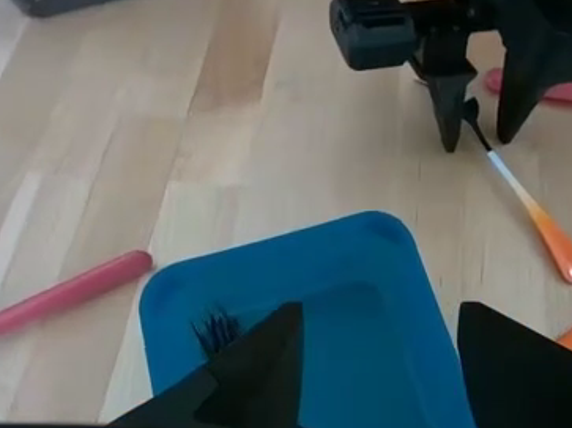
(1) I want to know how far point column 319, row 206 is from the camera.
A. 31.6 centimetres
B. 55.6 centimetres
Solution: A. 31.6 centimetres
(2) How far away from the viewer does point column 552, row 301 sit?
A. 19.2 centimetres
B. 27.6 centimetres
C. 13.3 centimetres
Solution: B. 27.6 centimetres
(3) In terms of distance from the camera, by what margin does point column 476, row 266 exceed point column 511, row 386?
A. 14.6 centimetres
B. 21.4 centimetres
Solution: B. 21.4 centimetres
